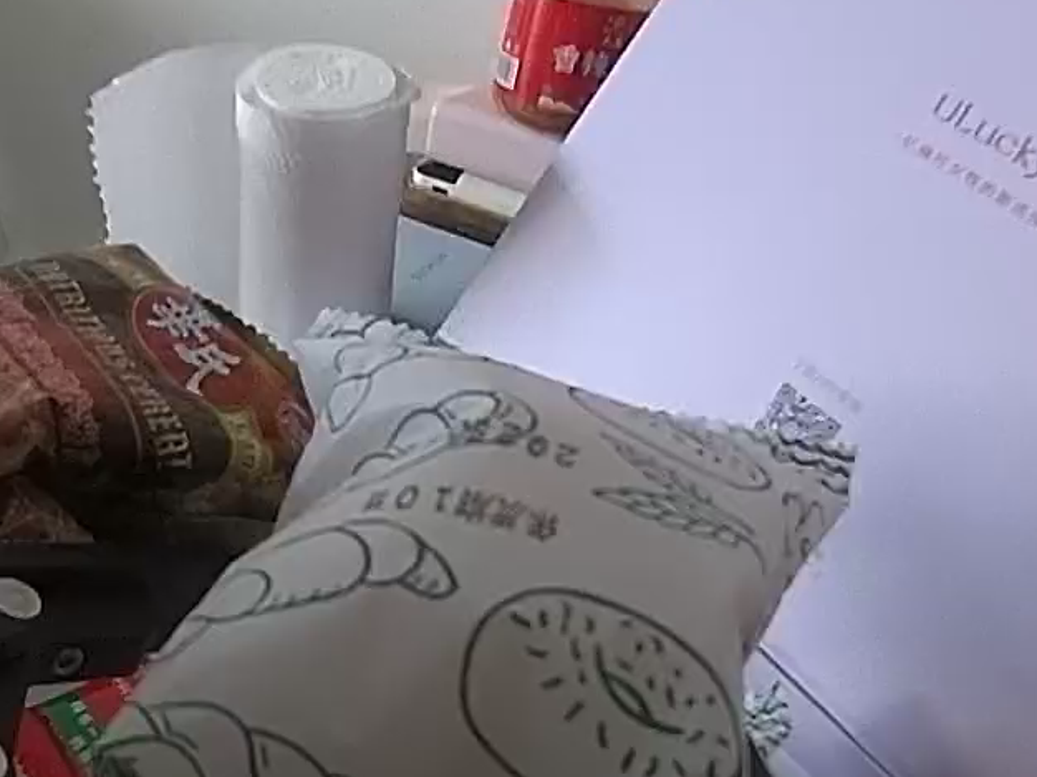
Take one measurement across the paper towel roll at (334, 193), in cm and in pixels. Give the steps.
Actual size ≈ 5.0 cm
Edge pixels: (239, 193), (401, 193)
Size in the image = 401 − 239 = 162 px
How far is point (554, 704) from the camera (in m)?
0.089
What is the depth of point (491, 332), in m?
0.306
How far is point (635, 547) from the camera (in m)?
0.100
